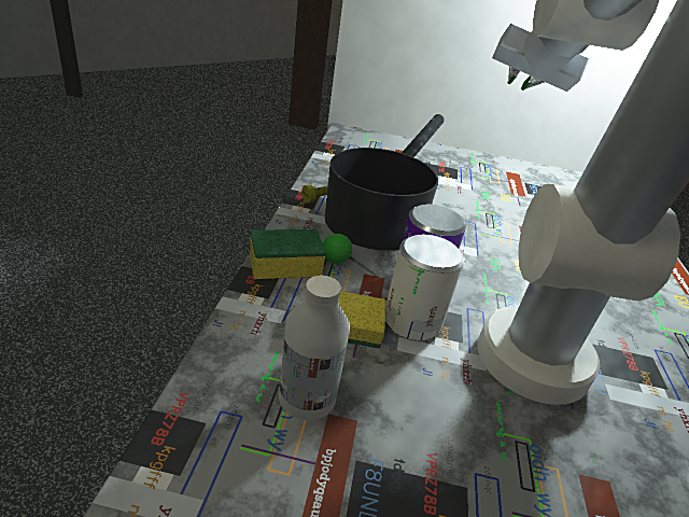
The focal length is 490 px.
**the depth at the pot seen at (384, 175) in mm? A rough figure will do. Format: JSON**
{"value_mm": 852}

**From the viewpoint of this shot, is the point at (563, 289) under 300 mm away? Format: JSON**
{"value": false}

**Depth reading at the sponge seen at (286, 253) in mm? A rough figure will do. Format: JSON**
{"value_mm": 634}

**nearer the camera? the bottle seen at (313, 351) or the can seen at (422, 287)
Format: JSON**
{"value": "bottle"}

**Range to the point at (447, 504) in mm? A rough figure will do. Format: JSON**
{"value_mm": 427}

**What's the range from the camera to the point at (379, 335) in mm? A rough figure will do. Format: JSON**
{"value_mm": 560}

